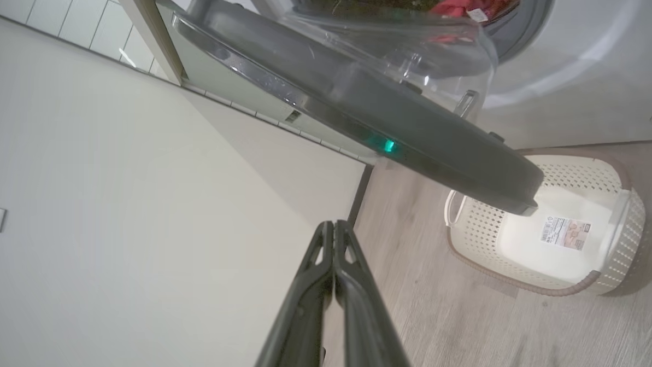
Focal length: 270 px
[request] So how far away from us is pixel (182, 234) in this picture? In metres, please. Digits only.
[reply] 1.108
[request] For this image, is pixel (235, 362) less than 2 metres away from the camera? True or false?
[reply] True.
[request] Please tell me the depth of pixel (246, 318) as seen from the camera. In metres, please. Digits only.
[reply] 1.201
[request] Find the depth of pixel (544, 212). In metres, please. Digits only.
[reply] 0.571
